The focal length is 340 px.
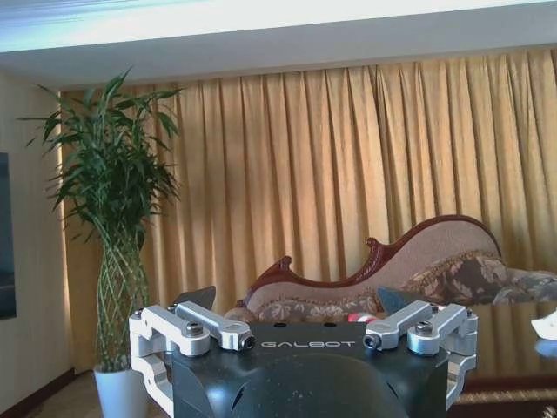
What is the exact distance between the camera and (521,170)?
274.1cm

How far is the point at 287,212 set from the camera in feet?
9.072

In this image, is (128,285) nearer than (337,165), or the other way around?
(128,285)

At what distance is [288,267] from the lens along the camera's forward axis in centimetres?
222.1

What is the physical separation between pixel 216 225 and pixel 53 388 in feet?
5.519

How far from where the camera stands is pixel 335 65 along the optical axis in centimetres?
274.4

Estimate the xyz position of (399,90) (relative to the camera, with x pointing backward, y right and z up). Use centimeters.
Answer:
(-280.3, 97.9, 101.6)

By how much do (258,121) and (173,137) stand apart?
2.313ft

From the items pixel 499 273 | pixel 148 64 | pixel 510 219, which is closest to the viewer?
pixel 499 273

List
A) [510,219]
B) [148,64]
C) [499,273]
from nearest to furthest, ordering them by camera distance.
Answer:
[499,273]
[148,64]
[510,219]

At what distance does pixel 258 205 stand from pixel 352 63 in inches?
53.86

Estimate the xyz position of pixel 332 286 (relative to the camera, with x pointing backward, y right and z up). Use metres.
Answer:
(-2.185, 0.338, -0.461)

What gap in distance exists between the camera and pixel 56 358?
2.577 metres

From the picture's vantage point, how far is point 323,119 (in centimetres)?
278.4

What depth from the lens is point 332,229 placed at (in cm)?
274.1

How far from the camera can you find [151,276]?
2.733 metres

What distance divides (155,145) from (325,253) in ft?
5.349

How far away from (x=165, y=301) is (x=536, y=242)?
9.735 feet

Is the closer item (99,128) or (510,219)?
(99,128)

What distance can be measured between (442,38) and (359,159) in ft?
3.279

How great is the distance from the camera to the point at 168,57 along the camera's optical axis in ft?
7.502

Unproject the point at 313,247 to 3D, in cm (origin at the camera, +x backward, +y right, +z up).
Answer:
(-273.2, 26.9, -27.1)

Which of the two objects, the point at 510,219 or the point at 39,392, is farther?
the point at 510,219
